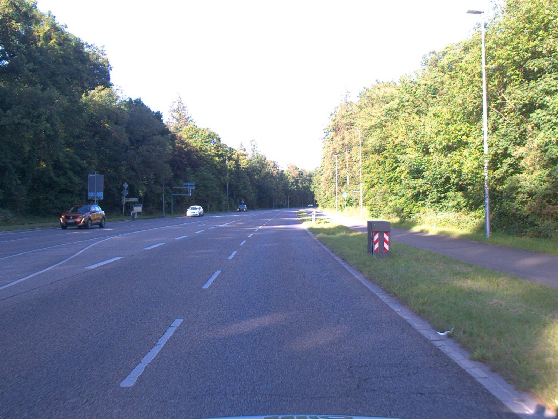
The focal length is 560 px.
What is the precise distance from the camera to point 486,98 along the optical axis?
81.2 feet

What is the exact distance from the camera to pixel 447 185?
1303 inches

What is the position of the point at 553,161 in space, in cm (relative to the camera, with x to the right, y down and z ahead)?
(858, -142, 1759)

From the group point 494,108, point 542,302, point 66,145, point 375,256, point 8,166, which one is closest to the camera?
point 542,302

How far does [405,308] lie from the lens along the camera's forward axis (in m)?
8.77

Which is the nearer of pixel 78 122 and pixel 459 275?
pixel 459 275

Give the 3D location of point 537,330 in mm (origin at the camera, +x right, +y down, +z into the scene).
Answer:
(3062, 1362, 6681)

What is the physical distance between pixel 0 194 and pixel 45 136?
285 inches

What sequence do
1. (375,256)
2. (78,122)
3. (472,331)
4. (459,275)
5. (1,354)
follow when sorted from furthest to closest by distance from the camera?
(78,122)
(375,256)
(459,275)
(472,331)
(1,354)

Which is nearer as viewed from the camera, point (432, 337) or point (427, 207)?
point (432, 337)

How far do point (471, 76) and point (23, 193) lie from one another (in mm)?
40771

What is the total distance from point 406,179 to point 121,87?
38.1 meters

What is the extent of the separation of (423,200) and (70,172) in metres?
32.8

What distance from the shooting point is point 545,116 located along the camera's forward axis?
17.1 metres

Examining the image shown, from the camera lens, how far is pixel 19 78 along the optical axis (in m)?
48.2

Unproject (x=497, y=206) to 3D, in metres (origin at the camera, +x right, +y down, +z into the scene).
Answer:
(9.93, -0.11, 25.58)

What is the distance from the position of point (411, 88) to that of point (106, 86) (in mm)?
39861

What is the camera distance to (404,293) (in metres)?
9.73

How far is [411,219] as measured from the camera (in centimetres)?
3626

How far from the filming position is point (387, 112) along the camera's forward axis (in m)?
52.7

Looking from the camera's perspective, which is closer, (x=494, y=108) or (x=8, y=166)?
(x=494, y=108)

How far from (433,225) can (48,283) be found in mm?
23714

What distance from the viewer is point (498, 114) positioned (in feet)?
69.0
